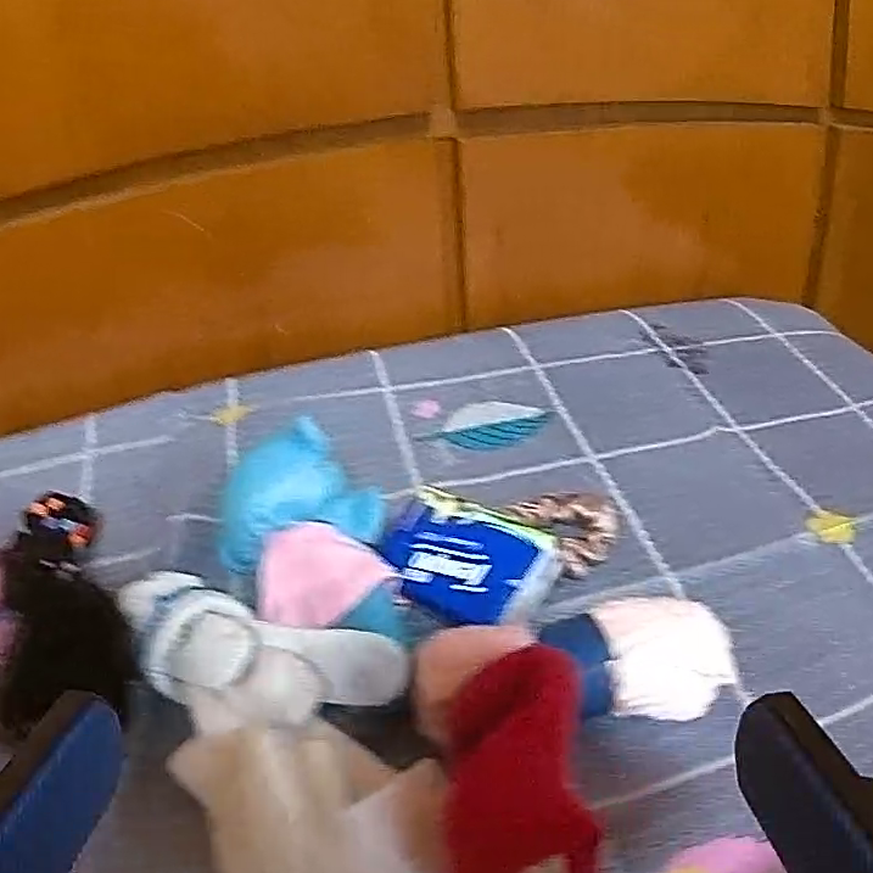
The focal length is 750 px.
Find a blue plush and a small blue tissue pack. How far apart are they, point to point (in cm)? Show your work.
Blue plush: pixel (286, 501), depth ≈ 33.9 cm
Small blue tissue pack: pixel (469, 561), depth ≈ 32.5 cm
Offset across the image ≈ 8.7 cm
Depth offset = 33.9 - 32.5 = 1.4 cm
Straight-line distance = √(offset across the image² + depth offset²) = √(8.7² + 1.4²) = 8.8 cm
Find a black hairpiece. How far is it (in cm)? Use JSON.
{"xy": [55, 634], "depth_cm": 30.5}
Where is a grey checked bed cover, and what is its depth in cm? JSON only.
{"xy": [871, 476], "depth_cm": 40.1}
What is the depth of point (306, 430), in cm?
34.2
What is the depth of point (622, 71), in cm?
50.1
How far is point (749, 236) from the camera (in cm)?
62.0
